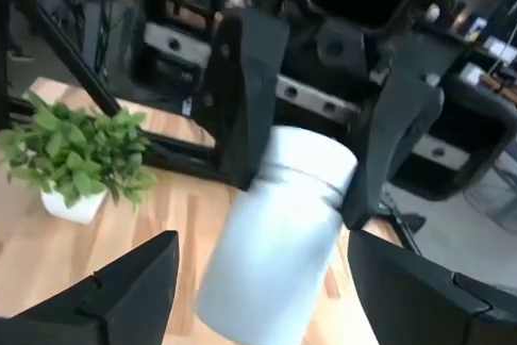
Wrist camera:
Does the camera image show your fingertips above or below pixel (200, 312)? Above
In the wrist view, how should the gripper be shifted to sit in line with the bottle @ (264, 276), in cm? 0.2 centimetres left and 0.8 centimetres down
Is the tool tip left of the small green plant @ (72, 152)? No
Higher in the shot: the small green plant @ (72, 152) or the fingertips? The small green plant @ (72, 152)
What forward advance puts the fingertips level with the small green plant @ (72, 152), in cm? 21.8 centimetres
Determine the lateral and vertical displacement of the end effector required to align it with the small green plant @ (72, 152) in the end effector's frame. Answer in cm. 16.6 centimetres left and 2.6 centimetres down
